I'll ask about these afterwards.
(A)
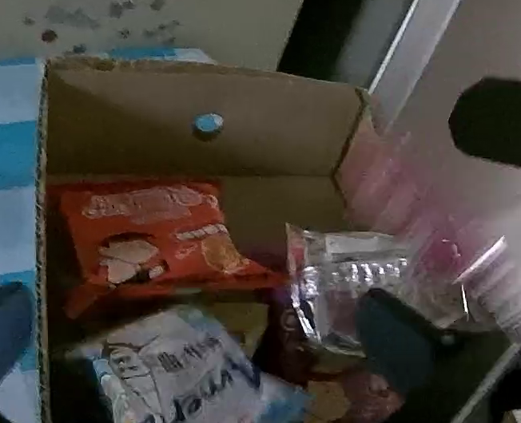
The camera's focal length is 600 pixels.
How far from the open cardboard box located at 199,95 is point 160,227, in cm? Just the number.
8.6
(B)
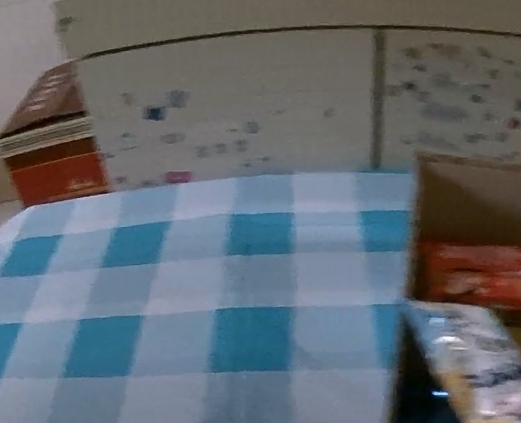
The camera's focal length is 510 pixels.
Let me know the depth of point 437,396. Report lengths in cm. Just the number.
22.0
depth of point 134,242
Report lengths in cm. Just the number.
44.3
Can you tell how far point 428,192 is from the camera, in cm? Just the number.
35.9
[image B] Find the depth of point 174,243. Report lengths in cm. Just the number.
43.1
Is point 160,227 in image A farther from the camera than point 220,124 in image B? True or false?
false
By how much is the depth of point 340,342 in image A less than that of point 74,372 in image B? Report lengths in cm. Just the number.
9.0
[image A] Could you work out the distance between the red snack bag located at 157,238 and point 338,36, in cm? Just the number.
39.7
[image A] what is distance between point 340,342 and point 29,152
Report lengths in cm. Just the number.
21.7
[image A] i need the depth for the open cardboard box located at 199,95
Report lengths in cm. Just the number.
31.8
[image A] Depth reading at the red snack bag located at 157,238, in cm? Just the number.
26.1
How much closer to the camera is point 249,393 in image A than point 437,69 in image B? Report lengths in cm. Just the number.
20.7
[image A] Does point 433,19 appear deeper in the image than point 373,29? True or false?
false
